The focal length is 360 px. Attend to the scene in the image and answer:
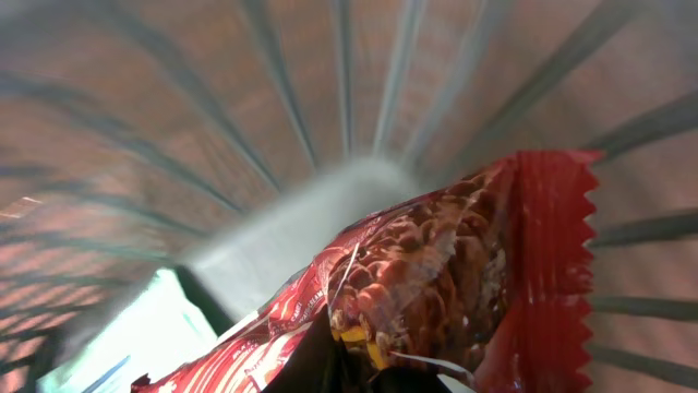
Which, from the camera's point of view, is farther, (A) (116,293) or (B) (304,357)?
(A) (116,293)

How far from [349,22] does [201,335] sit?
229 millimetres

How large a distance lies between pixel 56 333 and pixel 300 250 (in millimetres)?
200

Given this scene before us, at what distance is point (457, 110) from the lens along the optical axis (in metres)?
0.200

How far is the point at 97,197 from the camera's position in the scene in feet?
0.537

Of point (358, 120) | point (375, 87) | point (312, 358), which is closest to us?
point (312, 358)

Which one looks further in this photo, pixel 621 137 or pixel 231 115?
pixel 231 115

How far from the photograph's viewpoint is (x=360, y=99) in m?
0.226

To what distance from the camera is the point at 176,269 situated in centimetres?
27.9

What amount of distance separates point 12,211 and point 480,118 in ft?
0.705

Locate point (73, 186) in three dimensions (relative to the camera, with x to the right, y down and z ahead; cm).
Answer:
(-11.7, -0.5, 14.8)

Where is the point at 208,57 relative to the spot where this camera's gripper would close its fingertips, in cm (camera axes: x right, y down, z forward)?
(-5.1, -8.5, 3.3)

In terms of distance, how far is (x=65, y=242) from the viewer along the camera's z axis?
18.2 cm

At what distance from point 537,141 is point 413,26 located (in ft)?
0.256

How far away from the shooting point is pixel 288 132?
0.213 m

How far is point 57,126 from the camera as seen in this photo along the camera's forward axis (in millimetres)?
117

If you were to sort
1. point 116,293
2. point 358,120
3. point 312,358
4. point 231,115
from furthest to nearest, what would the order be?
1. point 116,293
2. point 358,120
3. point 231,115
4. point 312,358

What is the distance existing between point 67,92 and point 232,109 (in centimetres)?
6.4

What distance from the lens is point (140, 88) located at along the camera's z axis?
0.123 metres

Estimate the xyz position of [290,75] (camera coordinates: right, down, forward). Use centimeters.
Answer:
(-2.9, -5.7, 16.6)

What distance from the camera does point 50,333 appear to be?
269mm

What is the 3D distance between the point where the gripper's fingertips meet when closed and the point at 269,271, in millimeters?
194

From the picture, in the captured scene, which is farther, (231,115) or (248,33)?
(231,115)

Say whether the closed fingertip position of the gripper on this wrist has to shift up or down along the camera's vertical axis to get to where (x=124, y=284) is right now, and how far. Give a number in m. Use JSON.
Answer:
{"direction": "down", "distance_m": 0.035}

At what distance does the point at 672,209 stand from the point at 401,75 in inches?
5.44

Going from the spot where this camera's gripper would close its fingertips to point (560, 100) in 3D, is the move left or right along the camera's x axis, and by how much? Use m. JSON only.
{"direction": "right", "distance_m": 0.084}

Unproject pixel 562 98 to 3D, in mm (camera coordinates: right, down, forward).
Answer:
(83, -39, 138)
